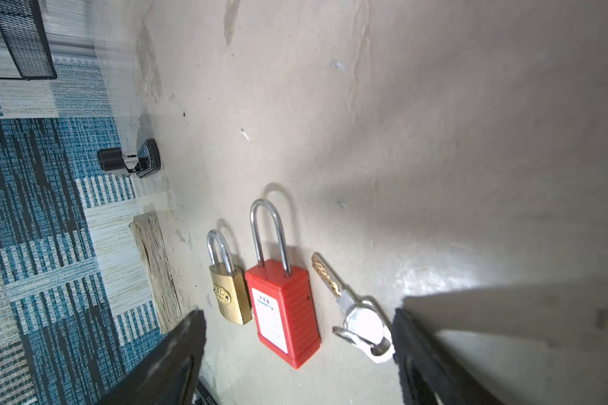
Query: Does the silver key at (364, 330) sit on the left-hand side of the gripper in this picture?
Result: No.
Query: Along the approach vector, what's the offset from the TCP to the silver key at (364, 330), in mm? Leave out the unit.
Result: 10
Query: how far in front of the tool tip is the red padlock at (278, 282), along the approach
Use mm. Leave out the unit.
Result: 31
